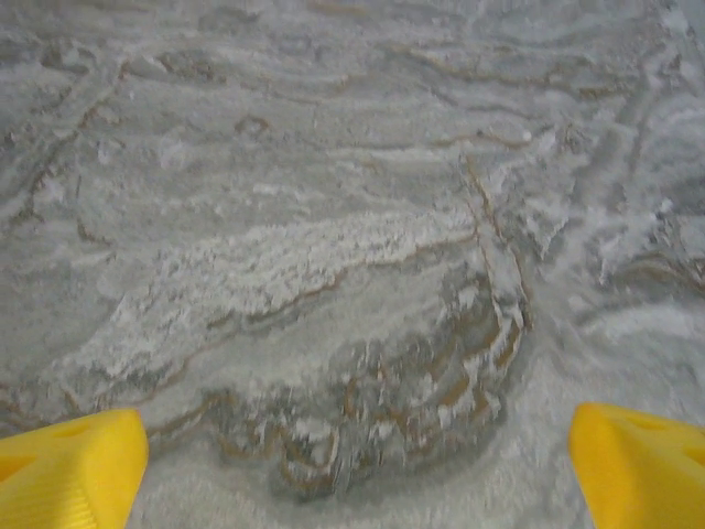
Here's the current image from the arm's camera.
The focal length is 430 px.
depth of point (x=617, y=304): 158 millimeters
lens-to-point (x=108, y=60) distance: 212 millimeters
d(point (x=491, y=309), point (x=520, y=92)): 115 millimeters
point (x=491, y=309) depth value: 157 millimeters
